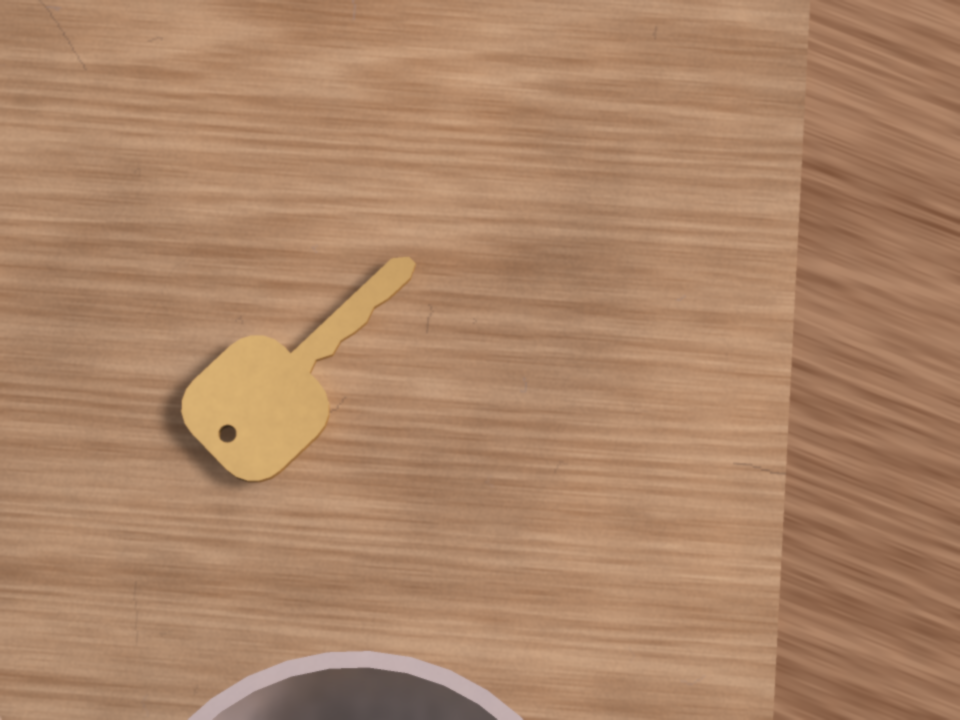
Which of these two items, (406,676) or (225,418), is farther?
(225,418)

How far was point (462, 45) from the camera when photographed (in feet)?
1.778

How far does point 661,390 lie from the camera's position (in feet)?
1.734

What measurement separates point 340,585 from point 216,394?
0.163 ft

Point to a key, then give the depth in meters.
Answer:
[278, 387], 0.524 meters

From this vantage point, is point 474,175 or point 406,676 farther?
point 474,175

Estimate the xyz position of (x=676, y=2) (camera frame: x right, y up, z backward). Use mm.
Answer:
(45, 81, -544)

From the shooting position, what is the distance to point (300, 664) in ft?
1.451

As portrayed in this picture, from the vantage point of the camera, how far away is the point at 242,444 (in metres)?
0.522

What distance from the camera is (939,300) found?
533 millimetres

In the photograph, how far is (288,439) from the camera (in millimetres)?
522

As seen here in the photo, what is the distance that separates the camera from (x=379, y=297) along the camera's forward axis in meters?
0.528

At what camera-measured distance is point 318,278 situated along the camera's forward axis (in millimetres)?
532

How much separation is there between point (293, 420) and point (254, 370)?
0.014 metres

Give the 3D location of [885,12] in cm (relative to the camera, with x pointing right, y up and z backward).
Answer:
(9.2, 7.9, -54.5)

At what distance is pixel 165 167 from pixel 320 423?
6.8 centimetres

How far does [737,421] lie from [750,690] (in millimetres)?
59
